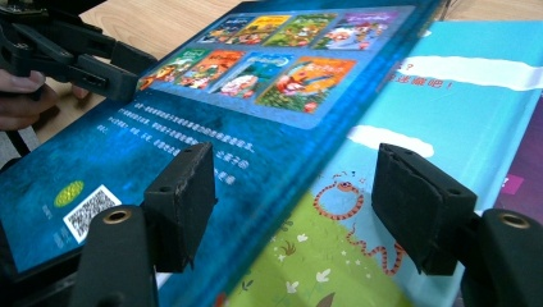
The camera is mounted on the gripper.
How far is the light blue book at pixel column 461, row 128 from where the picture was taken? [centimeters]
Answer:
11.7
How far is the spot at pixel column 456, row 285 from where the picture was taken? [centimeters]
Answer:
6.9
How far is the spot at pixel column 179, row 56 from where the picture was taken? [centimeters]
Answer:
25.9
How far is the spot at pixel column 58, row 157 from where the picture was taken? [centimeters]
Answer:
19.4
